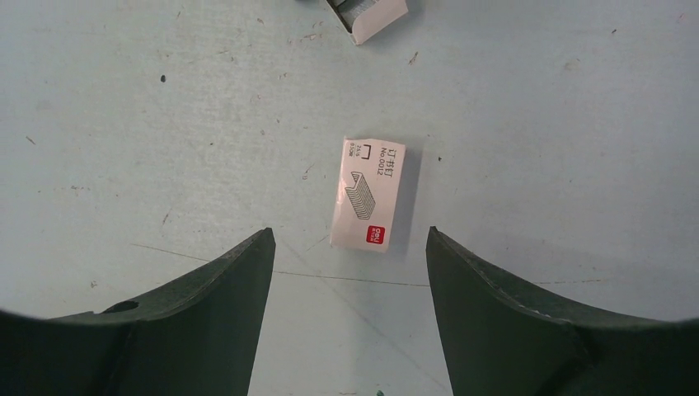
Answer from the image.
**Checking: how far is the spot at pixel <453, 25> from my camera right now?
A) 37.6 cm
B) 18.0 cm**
B) 18.0 cm

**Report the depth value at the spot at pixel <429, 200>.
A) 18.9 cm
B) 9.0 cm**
A) 18.9 cm

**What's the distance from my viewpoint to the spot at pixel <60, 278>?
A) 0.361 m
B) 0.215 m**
B) 0.215 m

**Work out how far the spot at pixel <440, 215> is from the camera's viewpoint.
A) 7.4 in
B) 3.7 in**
A) 7.4 in

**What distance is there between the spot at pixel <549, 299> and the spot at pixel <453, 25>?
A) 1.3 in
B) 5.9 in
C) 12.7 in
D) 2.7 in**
B) 5.9 in

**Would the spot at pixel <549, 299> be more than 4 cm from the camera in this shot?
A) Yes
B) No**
A) Yes

